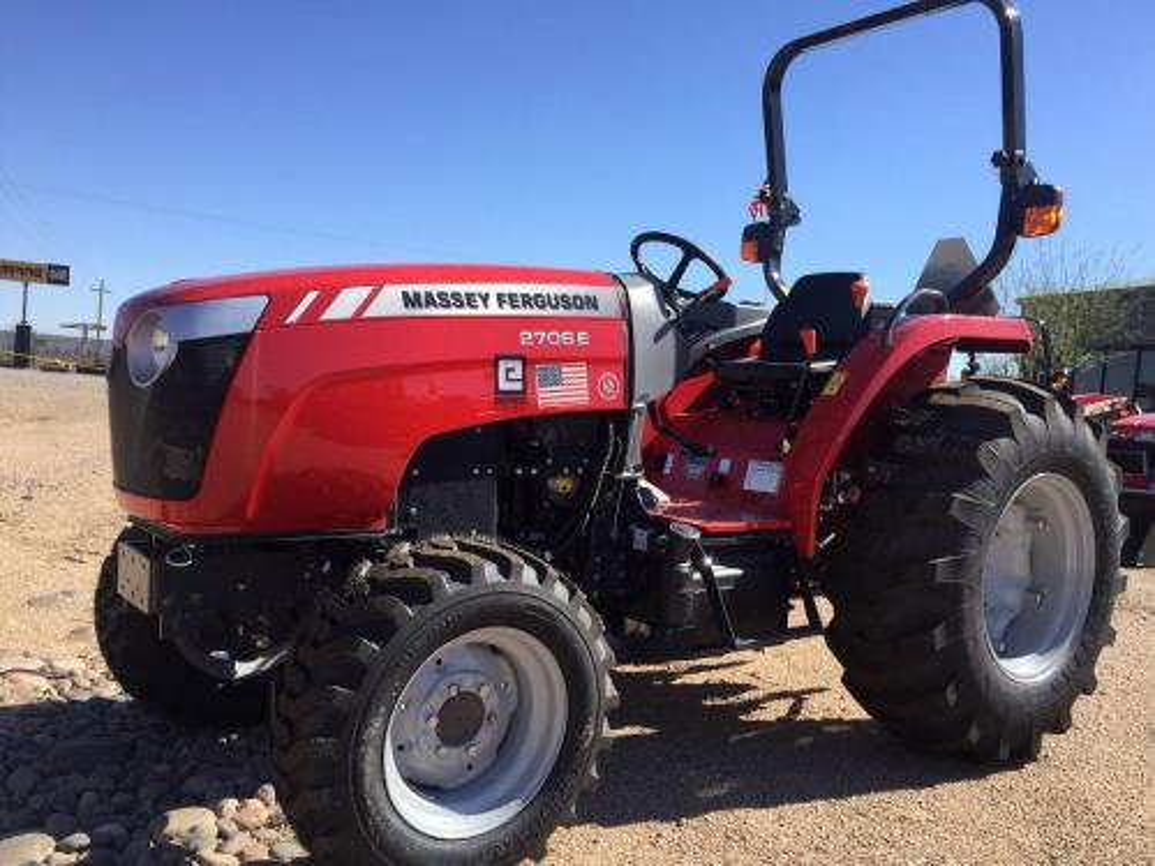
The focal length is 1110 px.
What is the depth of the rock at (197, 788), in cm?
339.1
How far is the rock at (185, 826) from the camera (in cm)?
305.6
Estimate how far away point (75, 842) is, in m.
2.955
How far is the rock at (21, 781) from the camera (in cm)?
334.2
